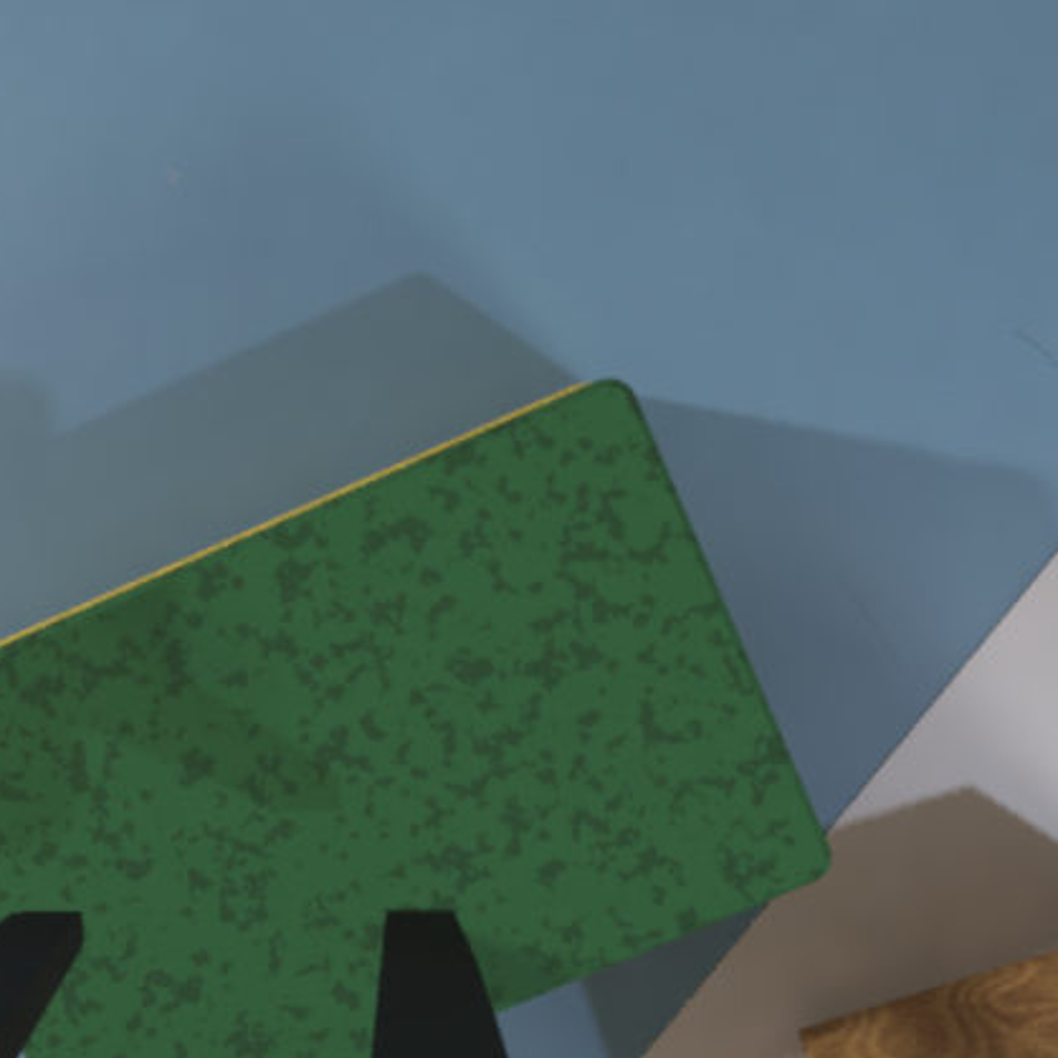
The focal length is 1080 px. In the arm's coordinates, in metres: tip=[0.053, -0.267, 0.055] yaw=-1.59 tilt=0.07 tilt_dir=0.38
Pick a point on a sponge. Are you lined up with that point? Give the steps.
Sponge: pixel (358, 768)
Spot straight below the gripper: (268, 851)
Gap right in the picture ~ 0.011 m
Gap up in the picture ~ 0.010 m
Picture right, in the arm's axes = (cos(yaw), sin(yaw)) = (cos(-1.59), sin(-1.59)) = (-0.019, -1.000)
Picture up, in the arm's axes = (-sin(yaw), cos(yaw)) = (1.000, -0.019)
Move = gap right * picture right + gap up * picture up = 0.011 * (-0.019, -1.000) + 0.010 * (1.000, -0.019) = (0.010, -0.011) m
Goal = tip + move = (0.053, -0.267) + (0.010, -0.011) = (0.063, -0.278) m
Length of the move = sqrt(0.010**2 + (-0.011)**2) = 0.015 m
Lined up (within 0.02 m)? 0.015 < 0.02, so yes
